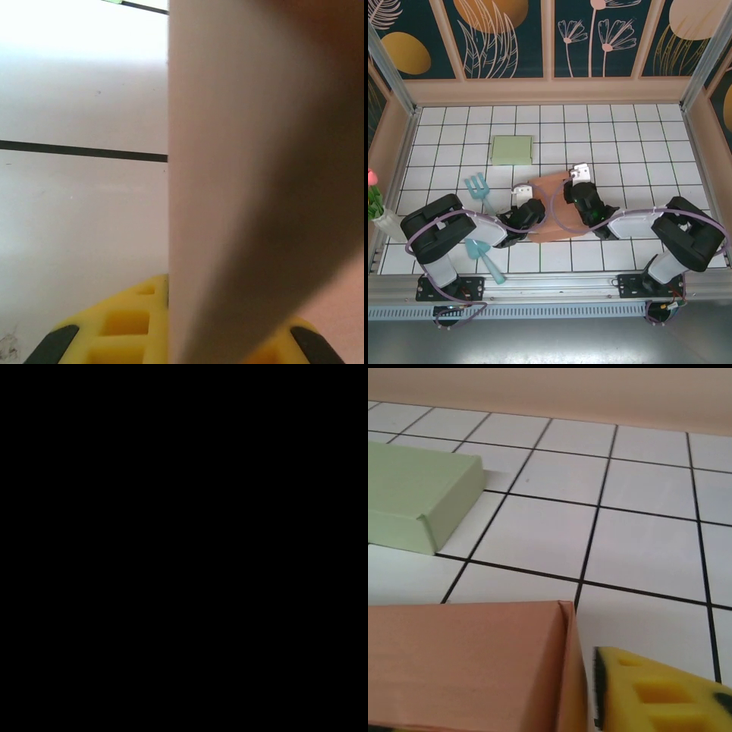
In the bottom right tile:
The planar move that aligns the end effector with the finished green box at column 388, row 497 is 15 centimetres left and 0 centimetres up.
The approach-axis offset between the TCP and the finished green box at column 388, row 497 is 18 centimetres.
